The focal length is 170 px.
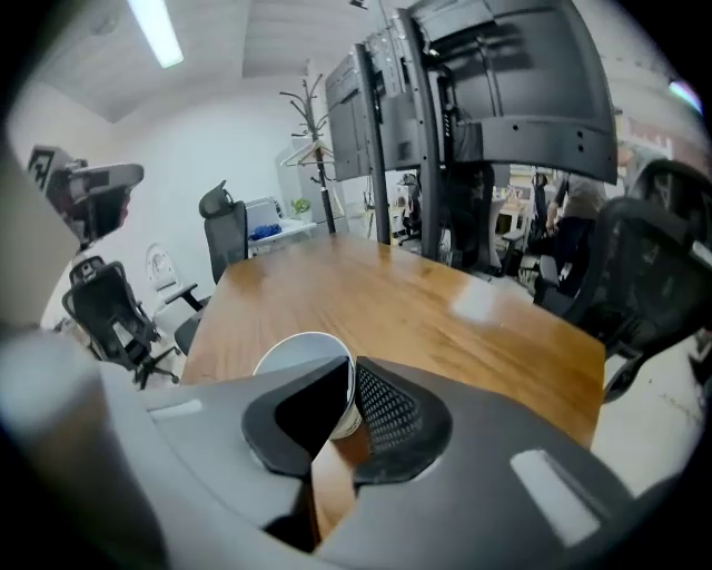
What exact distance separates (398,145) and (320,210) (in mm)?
1285

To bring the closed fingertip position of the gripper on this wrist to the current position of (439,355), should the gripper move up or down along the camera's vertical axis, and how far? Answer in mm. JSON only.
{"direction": "down", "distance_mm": 45}

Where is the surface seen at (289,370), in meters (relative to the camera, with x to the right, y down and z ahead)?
(-0.037, 0.051, 0.084)

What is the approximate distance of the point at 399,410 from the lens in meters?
0.065

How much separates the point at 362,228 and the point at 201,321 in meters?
2.346

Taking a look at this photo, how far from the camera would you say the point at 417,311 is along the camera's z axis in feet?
0.890

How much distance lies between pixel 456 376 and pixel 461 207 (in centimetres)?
98.2

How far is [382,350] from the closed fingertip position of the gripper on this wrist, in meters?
0.124

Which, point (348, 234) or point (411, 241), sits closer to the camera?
point (348, 234)

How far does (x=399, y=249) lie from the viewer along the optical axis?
0.536 m

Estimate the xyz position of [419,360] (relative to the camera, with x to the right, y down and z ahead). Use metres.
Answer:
(0.081, 0.102, 0.192)

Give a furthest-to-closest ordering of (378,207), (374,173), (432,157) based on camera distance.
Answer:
(378,207)
(374,173)
(432,157)

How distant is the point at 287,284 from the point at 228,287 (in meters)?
0.227

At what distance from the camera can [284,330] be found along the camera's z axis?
0.273 meters

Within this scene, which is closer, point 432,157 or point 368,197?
point 432,157

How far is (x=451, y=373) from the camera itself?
16.7 centimetres

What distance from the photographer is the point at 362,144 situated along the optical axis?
646mm

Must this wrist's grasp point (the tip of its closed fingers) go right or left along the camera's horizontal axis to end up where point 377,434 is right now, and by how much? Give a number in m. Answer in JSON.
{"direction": "right", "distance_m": 0.020}

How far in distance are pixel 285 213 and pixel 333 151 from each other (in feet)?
4.449

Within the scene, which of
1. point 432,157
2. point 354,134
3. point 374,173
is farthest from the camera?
point 354,134

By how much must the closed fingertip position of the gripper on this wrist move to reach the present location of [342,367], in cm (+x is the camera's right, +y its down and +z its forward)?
(-0.1, 0.2, -1.0)

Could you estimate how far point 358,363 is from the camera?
9.8 centimetres

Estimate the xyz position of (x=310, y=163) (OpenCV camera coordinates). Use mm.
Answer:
(-270, -704, 875)

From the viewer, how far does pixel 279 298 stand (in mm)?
366

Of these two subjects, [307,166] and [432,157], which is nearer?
[432,157]

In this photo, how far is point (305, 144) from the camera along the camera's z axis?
1.321 m

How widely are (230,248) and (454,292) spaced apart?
108.0 cm
